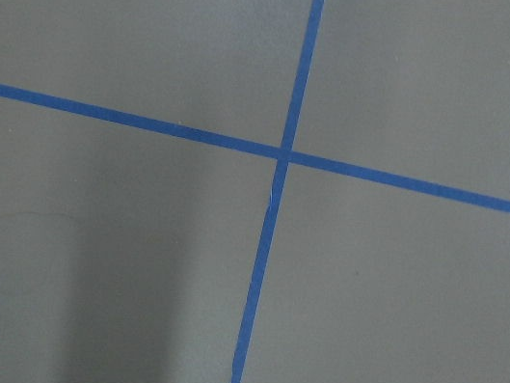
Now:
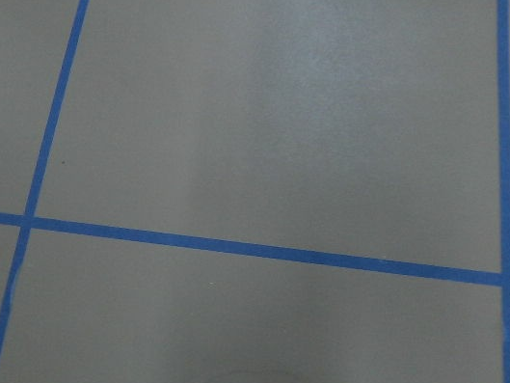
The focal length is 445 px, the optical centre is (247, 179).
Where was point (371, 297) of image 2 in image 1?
[160, 157]
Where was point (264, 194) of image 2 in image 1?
[72, 49]
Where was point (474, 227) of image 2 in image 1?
[265, 104]
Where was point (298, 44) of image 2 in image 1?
out of view
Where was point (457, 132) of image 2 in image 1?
[268, 12]
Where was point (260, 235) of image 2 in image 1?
[63, 89]
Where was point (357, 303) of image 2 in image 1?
[146, 161]
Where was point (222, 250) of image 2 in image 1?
[23, 99]
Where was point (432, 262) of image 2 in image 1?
[221, 132]
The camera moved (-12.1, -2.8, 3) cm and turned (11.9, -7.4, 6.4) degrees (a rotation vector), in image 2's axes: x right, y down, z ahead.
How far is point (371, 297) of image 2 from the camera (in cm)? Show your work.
Same point in image 1: (160, 157)
Lens distortion: small
Corrected for the turn = (160, 157) rotated by (-11.9, 7.4, -6.4) degrees = (221, 256)
Parallax in x = 221 - 371 = -150 px
Pixels from centre = 221 - 247 = -26 px
Depth = (focal length * move right - pixels from centre * move ahead) / parallax = (445 * (-12.1) - (-26) * 3) / (-150) = (-5384.5 - (-78)) / (-150) = -5306.5 / (-150) = 35.4 cm
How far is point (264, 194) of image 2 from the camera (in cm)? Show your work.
Same point in image 1: (72, 49)
Lens distortion: small
Corrected for the turn = (72, 49) rotated by (-11.9, 7.4, -6.4) degrees = (133, 164)
Parallax in x = 133 - 264 = -131 px
Pixels from centre = 133 - 247 = -114 px
Depth = (focal length * move right - pixels from centre * move ahead) / parallax = (445 * (-12.1) - (-114) * 3) / (-131) = (-5384.5 - (-342)) / (-131) = -5042.5 / (-131) = 38.5 cm
